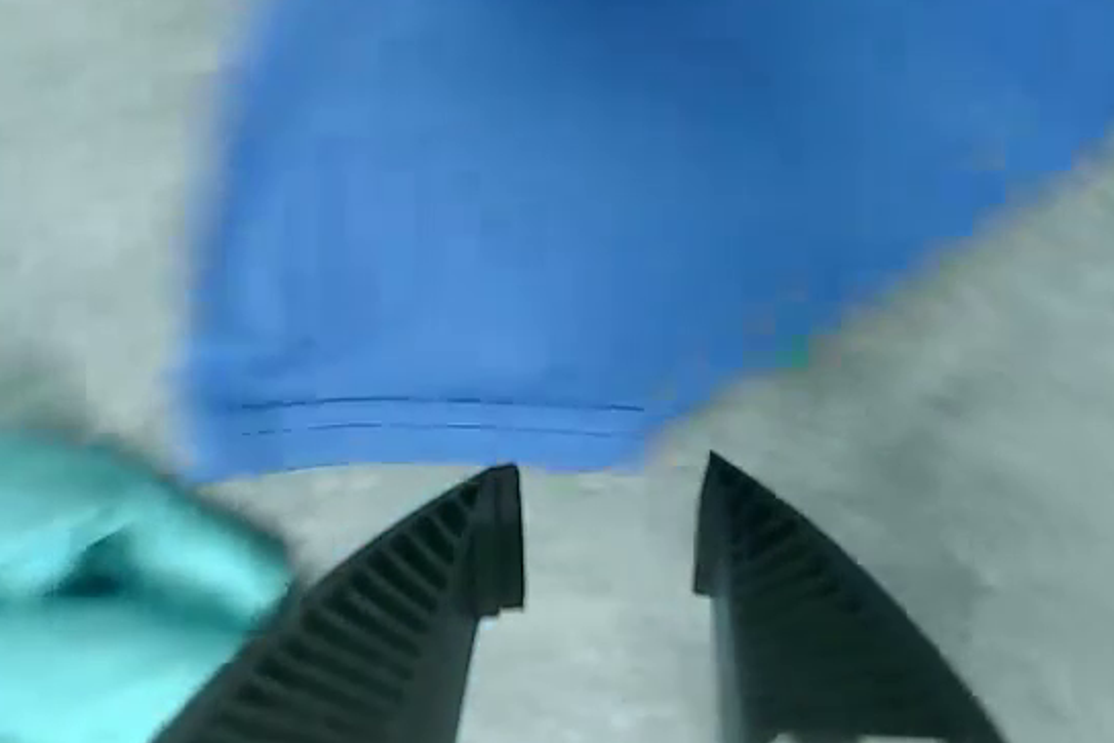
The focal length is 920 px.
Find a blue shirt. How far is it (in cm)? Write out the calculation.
Location: (659, 148)
Endpoints: (222, 161), (1071, 161)
Span in pixels = 1071 - 222 = 849 px
True span ≈ 21.3 cm
Depth = focal length × true span / span in pixels = 920 × 21.3 / 849 = 23.1 cm
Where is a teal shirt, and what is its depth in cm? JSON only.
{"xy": [46, 600], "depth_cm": 23.7}
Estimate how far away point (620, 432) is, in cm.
24.8
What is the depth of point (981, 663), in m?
0.248
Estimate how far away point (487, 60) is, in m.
0.234
